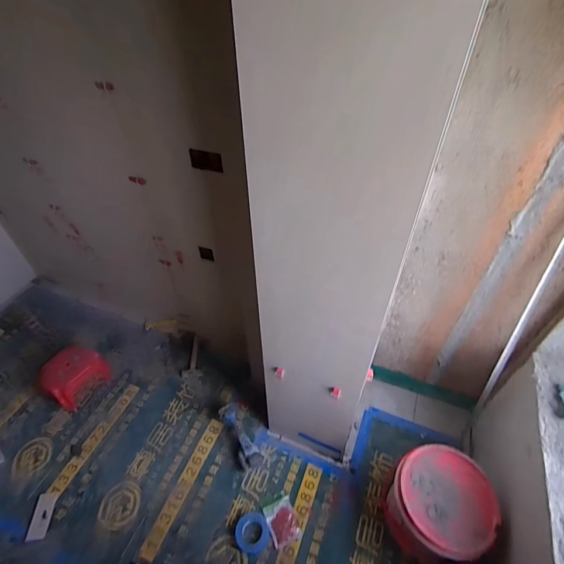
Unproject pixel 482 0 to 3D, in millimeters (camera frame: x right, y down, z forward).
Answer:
(235, -330, 405)

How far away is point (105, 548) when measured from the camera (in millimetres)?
1232

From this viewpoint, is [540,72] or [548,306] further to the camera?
[548,306]

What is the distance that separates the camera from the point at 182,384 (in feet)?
5.51

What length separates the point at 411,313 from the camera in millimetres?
1368

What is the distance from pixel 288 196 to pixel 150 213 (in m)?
0.98

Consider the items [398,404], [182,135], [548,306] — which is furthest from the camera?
[398,404]

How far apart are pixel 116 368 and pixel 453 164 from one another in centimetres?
175.4

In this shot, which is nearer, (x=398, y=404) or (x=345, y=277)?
(x=345, y=277)

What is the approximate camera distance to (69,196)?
177.9 centimetres

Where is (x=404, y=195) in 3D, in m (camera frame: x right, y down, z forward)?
(0.213, -0.151, 0.602)

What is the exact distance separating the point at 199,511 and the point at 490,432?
119.7 cm

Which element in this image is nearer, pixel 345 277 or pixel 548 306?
pixel 345 277

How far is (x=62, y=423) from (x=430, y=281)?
5.403 ft

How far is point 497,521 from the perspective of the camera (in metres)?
1.06

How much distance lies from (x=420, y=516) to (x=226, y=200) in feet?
4.15

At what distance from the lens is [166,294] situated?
1.83 meters

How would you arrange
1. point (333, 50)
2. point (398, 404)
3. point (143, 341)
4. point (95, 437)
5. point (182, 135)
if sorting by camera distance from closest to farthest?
point (333, 50) → point (182, 135) → point (95, 437) → point (398, 404) → point (143, 341)

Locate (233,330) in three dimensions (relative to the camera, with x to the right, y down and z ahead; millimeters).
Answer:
(-230, 230, 1629)

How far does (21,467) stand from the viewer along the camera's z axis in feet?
4.56

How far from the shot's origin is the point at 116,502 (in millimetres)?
1338

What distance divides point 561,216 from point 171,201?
4.323ft

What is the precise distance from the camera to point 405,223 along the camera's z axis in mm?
628
